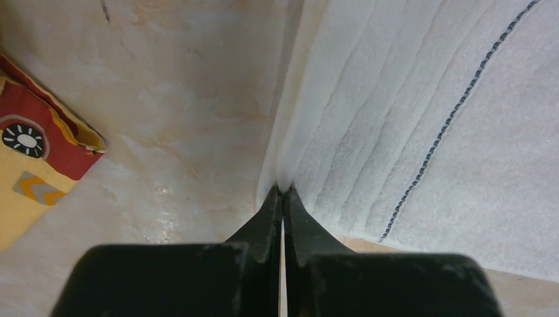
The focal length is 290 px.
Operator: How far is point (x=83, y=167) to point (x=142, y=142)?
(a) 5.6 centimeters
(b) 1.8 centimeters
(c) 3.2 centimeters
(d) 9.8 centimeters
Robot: c
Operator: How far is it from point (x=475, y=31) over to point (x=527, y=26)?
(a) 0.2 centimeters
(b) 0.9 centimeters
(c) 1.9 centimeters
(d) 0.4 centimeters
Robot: c
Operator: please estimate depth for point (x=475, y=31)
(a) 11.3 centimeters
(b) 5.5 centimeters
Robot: a
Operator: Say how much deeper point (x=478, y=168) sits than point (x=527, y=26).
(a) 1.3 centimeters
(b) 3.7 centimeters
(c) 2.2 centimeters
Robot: b
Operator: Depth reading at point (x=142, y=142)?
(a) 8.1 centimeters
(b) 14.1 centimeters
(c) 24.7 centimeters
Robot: b
